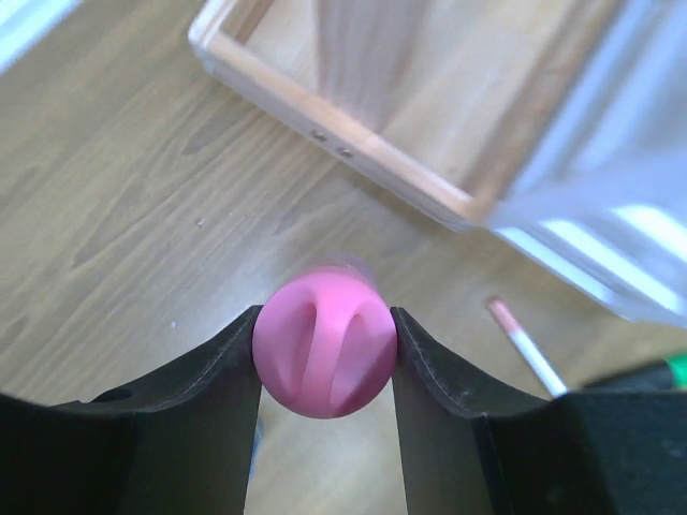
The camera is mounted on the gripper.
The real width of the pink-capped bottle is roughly 1.7 inches.
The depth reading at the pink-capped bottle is 4.5 inches.
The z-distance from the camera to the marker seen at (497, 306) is 13.5 inches.
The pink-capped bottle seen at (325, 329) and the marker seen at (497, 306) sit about 10.4 inches from each other.
